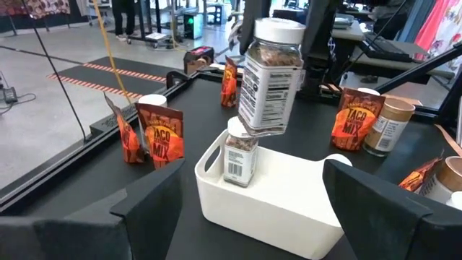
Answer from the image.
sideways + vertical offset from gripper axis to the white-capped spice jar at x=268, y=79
0.02 m right / 0.03 m up
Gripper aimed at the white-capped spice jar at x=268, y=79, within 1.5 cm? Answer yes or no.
no
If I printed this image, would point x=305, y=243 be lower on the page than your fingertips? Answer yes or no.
yes
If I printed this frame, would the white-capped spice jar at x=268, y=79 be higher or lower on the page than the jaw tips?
higher
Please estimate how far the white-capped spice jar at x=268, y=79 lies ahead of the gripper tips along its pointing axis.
0.12 m
